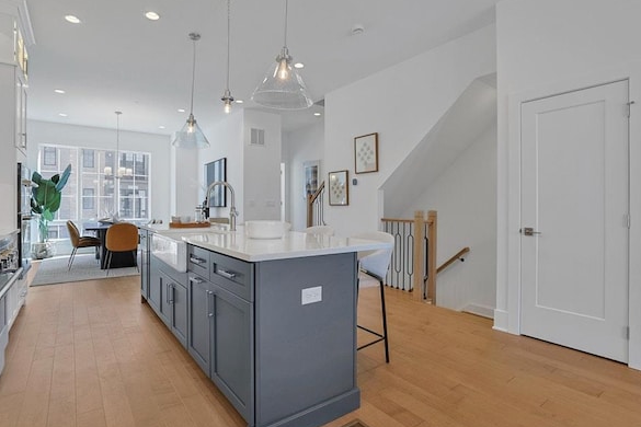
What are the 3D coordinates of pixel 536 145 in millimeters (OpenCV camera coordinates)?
(1848, -588, 2965)

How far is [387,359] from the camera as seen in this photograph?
2541 mm

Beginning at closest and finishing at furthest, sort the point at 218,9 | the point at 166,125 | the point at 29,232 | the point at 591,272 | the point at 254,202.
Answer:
the point at 591,272 → the point at 218,9 → the point at 29,232 → the point at 254,202 → the point at 166,125

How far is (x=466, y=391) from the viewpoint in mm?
2147

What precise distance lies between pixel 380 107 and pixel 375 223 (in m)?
1.64

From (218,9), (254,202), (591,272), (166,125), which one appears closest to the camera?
(591,272)

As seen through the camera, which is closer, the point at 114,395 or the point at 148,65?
the point at 114,395

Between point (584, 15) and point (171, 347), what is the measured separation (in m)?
4.20

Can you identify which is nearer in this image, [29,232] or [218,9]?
[218,9]

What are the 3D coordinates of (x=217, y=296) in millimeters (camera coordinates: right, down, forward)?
(-578, 463, 1923)

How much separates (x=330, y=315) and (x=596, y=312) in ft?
7.30

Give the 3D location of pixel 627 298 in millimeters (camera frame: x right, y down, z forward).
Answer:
(2213, 612, 2523)

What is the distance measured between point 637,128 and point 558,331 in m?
1.65

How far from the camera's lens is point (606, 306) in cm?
262

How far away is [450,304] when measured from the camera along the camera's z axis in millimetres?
5664

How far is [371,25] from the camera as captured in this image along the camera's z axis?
3.62 metres

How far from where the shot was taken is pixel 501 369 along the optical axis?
8.02ft

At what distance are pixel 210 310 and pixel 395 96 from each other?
3782 mm

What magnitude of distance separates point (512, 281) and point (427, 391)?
1.53 m

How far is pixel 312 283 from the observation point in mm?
1777

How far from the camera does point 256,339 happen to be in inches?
63.0

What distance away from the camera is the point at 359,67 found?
4.69 m

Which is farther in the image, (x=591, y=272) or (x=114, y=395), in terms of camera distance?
(x=591, y=272)
